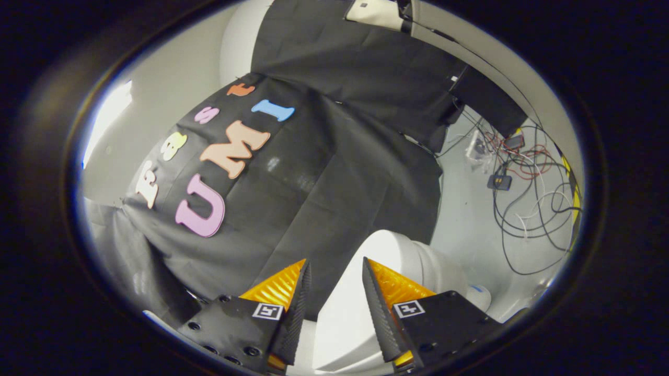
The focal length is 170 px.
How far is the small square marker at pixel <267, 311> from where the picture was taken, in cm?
approximately 5.7 centimeters
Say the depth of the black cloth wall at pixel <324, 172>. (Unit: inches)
approximately 32.6 inches
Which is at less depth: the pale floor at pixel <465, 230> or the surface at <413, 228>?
the pale floor at pixel <465, 230>
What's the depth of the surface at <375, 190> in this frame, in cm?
approximately 82.2 centimeters
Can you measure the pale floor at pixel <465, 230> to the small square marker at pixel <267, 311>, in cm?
approximately 69.8 centimeters
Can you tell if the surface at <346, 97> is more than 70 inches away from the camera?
no
